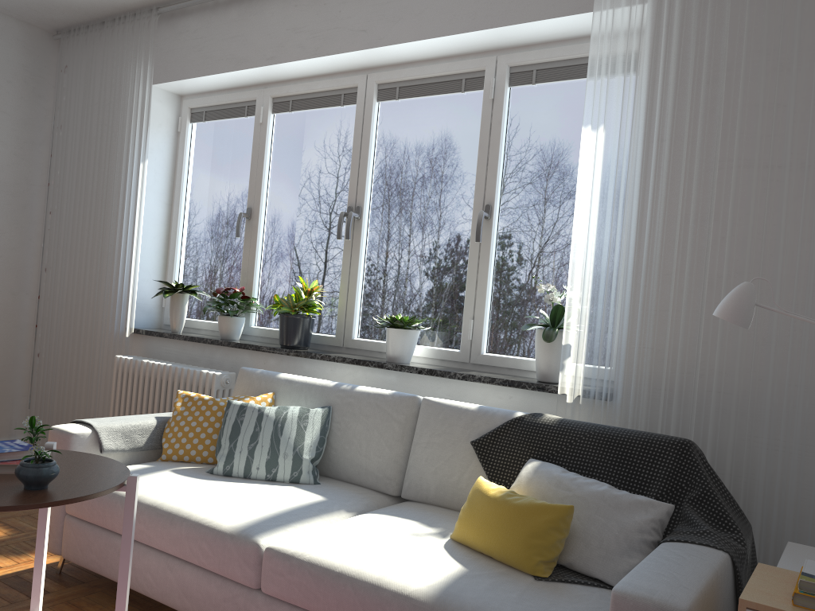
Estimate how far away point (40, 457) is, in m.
1.636
